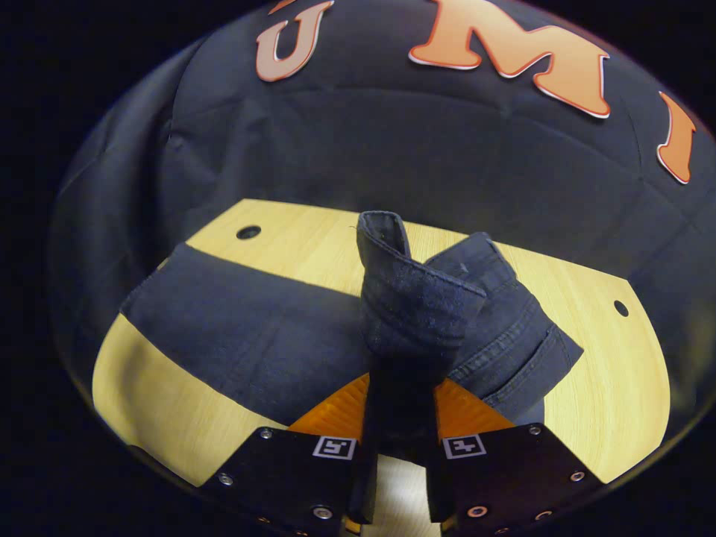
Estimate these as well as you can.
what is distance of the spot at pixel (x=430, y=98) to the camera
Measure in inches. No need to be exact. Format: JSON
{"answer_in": 12}

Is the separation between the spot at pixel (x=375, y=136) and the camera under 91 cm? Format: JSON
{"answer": true}

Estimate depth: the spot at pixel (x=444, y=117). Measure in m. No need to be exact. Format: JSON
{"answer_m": 0.32}

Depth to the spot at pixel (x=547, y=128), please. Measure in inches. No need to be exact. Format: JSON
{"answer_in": 10}

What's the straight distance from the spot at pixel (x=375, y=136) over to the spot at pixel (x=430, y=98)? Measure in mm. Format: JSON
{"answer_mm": 136}

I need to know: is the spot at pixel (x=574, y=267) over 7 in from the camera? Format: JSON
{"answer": true}

